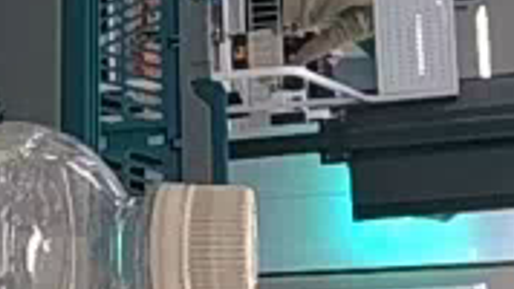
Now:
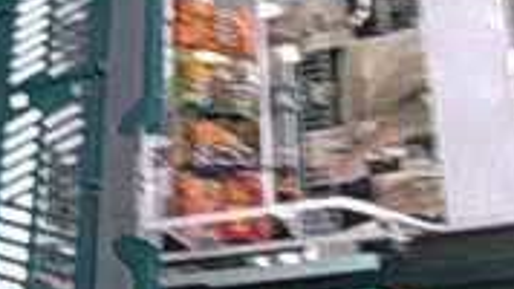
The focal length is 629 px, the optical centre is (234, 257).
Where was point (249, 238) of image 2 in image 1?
hidden
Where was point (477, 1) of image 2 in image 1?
out of view
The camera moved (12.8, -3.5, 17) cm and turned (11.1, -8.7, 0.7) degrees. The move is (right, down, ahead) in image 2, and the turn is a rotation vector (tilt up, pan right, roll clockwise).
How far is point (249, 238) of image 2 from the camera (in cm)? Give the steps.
Same point in image 1: hidden, so can't triangulate
Depth by eye ≈ 154.9 cm
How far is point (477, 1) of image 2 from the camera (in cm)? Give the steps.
Same point in image 1: out of view, so can't triangulate
Depth by eye ≈ 151.3 cm
